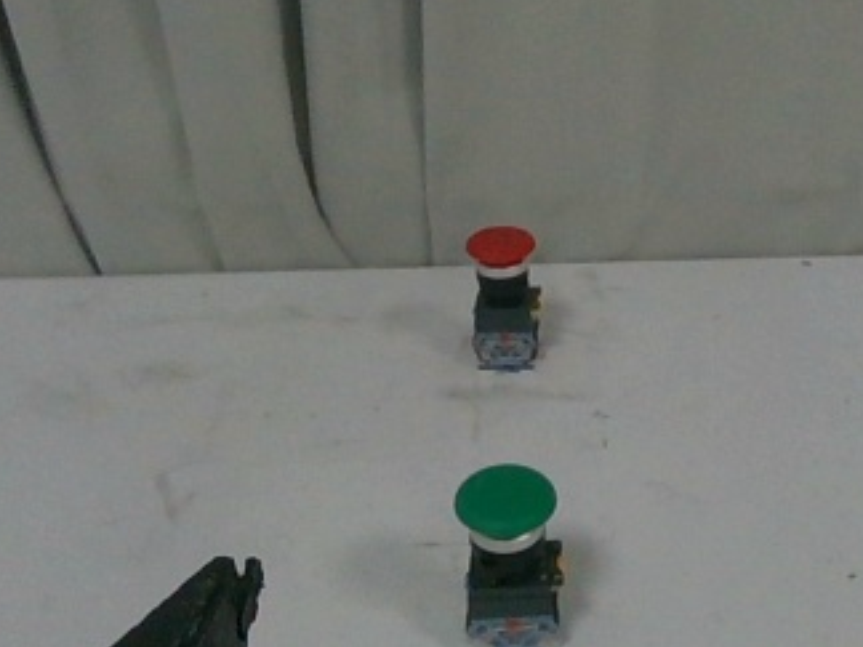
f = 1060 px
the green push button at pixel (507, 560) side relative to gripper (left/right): Left.
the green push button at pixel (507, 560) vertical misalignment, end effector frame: Down by 203 mm.
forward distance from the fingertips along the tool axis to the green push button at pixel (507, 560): 221 mm.
